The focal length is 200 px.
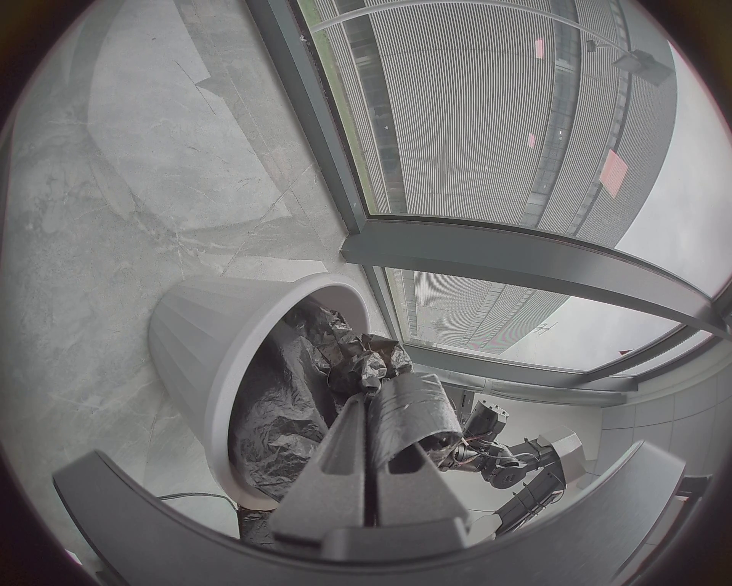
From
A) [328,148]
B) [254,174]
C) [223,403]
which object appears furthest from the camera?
[328,148]

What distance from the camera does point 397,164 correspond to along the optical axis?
0.427 m

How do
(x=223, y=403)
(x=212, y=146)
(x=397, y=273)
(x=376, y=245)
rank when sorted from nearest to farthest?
(x=223, y=403) < (x=212, y=146) < (x=376, y=245) < (x=397, y=273)

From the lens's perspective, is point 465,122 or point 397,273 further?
point 397,273

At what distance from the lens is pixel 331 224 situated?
512mm

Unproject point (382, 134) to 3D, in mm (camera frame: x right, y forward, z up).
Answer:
(36, 369, 356)

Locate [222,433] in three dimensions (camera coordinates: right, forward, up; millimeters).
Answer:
(-66, 66, -64)

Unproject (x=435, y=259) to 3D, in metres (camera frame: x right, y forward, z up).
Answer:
(0.178, 0.489, 0.089)

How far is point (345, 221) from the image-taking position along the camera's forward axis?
0.559 m

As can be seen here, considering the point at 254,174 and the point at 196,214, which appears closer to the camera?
the point at 196,214

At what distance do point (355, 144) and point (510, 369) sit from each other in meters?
1.813

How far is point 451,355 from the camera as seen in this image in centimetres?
156.6

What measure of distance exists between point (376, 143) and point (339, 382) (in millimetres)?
496

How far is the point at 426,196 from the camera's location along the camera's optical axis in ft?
1.585

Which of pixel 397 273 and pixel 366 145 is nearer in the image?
pixel 366 145

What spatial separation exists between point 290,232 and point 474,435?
50.0cm

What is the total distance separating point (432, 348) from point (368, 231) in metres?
1.367

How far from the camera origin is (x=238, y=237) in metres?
0.278

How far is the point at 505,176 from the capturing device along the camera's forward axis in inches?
13.87

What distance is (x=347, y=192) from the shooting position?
476 millimetres

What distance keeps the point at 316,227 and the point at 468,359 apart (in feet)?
5.246

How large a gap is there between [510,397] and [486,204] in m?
1.817

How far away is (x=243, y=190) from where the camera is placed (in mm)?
262
